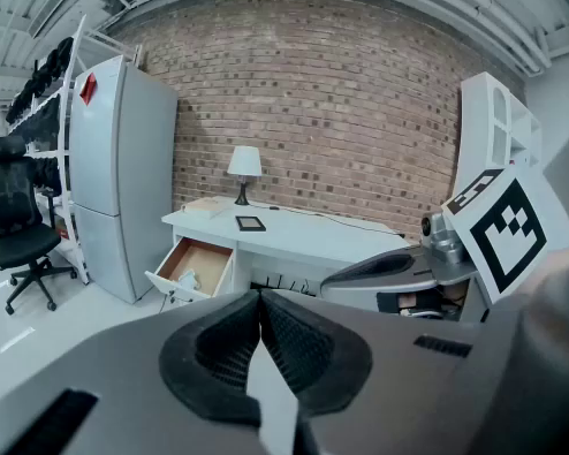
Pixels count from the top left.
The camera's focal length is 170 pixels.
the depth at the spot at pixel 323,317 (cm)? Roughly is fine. Depth: 8 cm.
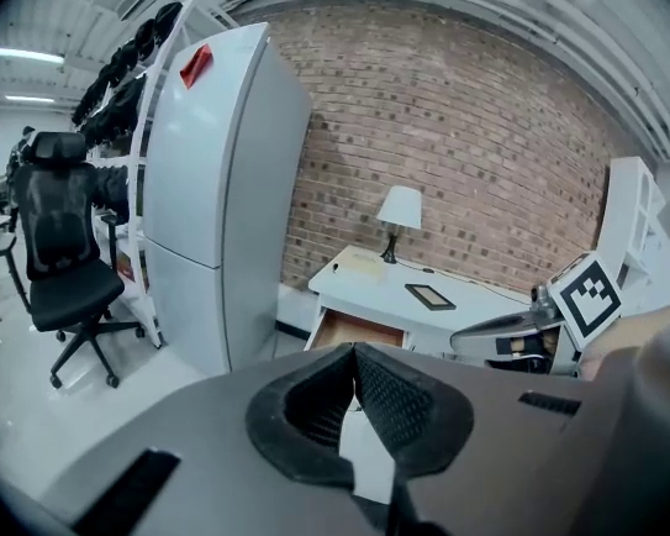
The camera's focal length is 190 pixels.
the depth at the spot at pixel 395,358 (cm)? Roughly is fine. Depth: 9 cm.
